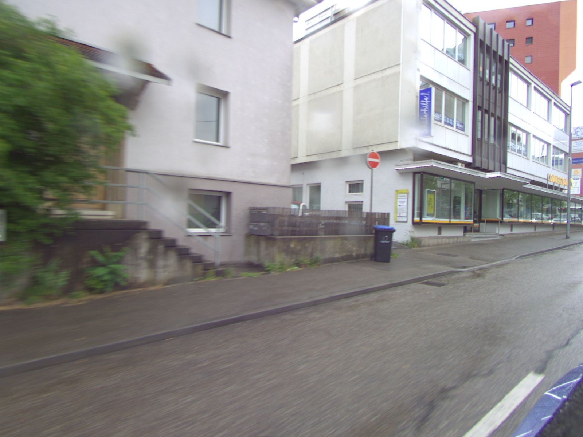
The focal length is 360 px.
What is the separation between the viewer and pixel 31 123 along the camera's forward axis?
15.7 feet

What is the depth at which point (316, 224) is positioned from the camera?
1006 cm

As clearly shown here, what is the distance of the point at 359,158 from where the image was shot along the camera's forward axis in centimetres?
1849

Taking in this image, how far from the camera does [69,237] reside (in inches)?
226

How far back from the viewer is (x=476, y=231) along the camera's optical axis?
21565mm

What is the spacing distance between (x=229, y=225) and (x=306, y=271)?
2464 millimetres

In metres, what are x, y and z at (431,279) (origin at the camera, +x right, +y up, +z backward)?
(3.34, -1.42, -8.97)

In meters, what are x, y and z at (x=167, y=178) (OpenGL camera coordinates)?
(-2.93, 0.89, -8.31)

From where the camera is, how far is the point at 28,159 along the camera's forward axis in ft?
16.6

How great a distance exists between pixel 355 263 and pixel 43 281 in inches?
298

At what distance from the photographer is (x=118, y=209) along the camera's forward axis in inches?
302

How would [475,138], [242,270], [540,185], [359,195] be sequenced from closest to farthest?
[242,270] < [359,195] < [475,138] < [540,185]

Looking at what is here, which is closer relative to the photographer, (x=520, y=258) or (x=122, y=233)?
(x=122, y=233)

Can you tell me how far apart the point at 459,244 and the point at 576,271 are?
6358mm

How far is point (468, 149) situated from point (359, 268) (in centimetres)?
1297

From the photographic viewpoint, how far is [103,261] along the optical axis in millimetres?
5911

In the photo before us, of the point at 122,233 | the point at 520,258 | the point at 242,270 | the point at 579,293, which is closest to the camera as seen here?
the point at 122,233

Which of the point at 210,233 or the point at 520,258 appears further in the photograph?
the point at 520,258

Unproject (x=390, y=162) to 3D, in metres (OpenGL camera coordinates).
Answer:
(4.56, 2.51, -17.16)

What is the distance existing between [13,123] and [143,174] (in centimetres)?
248

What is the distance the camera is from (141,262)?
658 centimetres

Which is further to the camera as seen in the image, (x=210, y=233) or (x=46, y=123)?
(x=210, y=233)

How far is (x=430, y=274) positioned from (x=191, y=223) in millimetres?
6109
